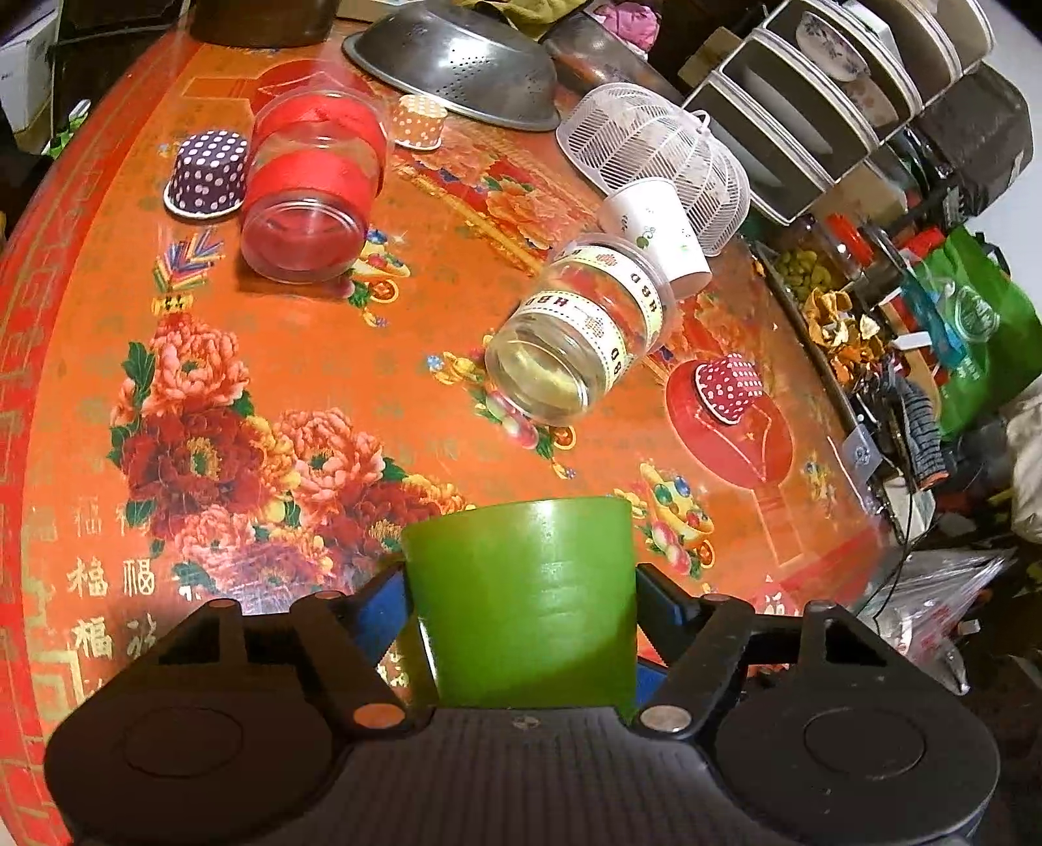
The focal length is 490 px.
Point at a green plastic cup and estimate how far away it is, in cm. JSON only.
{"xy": [522, 591], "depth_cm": 11.1}
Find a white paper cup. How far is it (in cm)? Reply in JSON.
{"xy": [642, 213], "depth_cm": 29.8}
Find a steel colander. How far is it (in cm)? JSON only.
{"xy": [436, 48], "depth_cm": 31.4}
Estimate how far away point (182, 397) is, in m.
0.15
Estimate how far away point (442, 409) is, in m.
0.21
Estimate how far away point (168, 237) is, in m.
0.17
